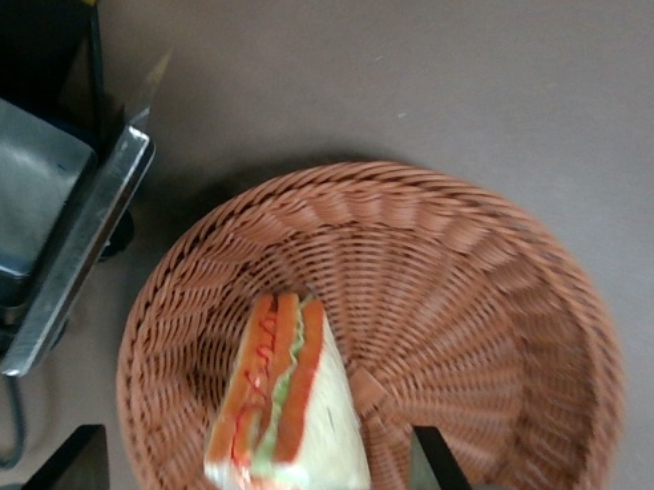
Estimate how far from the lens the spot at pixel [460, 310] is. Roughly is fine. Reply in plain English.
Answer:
Looks like 32 centimetres.
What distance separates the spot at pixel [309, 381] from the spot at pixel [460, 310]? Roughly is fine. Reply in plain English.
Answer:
roughly 12 centimetres
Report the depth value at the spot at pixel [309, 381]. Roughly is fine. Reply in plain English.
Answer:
The depth is 26 centimetres.
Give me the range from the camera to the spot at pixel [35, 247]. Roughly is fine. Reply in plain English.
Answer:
Looks like 29 centimetres.
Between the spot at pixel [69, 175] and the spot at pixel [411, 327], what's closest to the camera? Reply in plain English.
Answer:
That's the spot at pixel [69, 175].
